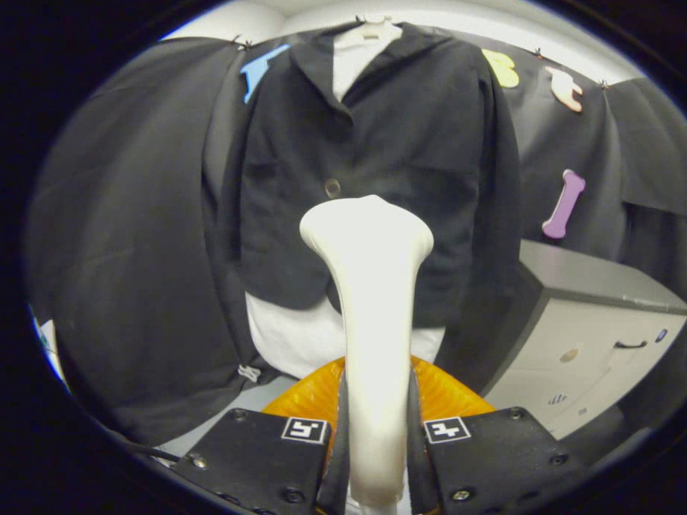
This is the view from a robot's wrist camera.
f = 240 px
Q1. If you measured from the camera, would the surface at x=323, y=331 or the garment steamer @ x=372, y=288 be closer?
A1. The garment steamer @ x=372, y=288.

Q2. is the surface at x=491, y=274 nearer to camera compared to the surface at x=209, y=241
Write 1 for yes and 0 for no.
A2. 1

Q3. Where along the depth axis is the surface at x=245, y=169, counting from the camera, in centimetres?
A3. About 35.0 centimetres.

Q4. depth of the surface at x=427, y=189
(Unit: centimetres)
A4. About 26.8 centimetres.

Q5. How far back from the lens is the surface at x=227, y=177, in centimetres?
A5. About 38.1 centimetres.

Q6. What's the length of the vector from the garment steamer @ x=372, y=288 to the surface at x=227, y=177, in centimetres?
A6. About 39.1 centimetres.

